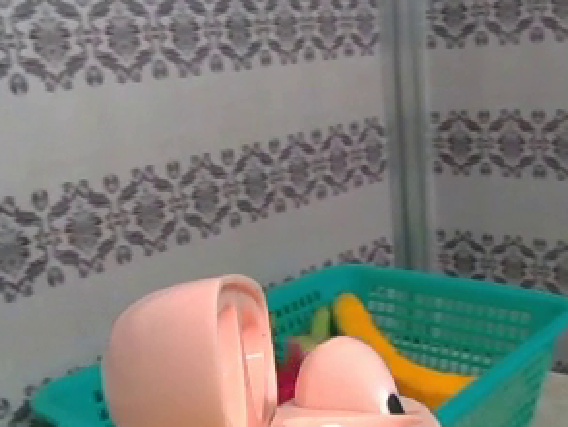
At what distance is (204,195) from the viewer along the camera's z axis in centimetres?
65.6

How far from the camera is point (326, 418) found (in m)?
0.085

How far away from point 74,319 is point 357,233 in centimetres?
34.4

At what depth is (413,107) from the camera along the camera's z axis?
82.5 cm

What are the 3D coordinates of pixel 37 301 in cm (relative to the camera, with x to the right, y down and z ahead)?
(-17.2, 6.3, 54.9)

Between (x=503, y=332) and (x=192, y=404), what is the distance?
58.6cm

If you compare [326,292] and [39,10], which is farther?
[326,292]

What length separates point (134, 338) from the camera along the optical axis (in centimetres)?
8.5

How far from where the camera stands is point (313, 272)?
72.5 centimetres

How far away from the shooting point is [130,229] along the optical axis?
1.981ft

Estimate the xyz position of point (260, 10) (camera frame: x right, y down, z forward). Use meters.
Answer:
(-0.019, -0.178, 0.691)

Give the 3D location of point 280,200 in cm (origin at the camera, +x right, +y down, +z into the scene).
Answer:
(-0.2, -1.1, 72.5)

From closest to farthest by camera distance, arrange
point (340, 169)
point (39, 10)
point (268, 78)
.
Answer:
1. point (39, 10)
2. point (268, 78)
3. point (340, 169)

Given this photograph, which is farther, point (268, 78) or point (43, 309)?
point (268, 78)

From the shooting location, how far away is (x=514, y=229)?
0.791 meters

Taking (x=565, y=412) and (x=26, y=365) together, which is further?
(x=565, y=412)

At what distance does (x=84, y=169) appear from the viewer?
0.571 m

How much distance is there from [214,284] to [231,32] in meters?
0.605

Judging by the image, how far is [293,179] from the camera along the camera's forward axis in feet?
2.419

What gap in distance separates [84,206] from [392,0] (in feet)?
1.349

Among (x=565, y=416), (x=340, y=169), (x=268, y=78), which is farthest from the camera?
(x=340, y=169)

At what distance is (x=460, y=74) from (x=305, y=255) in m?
0.251

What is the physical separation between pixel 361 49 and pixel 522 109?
0.177 metres
